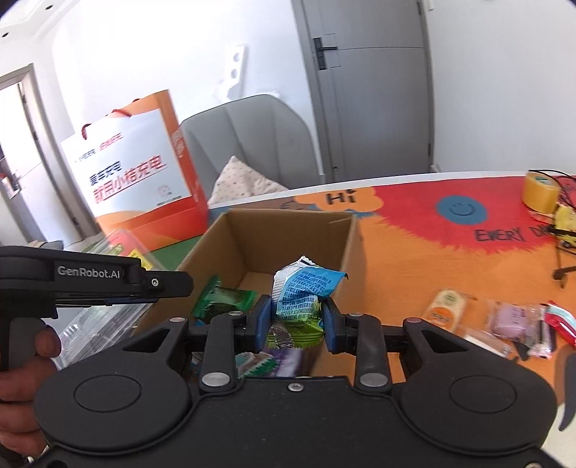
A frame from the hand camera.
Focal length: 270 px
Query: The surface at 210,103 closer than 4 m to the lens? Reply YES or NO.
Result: YES.
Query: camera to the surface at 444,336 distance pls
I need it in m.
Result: 0.074 m.
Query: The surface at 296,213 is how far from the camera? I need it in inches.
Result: 11.0 in.
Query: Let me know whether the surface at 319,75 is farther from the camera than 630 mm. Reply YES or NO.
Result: YES.
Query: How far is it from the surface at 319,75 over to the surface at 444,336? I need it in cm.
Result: 185.3 cm.
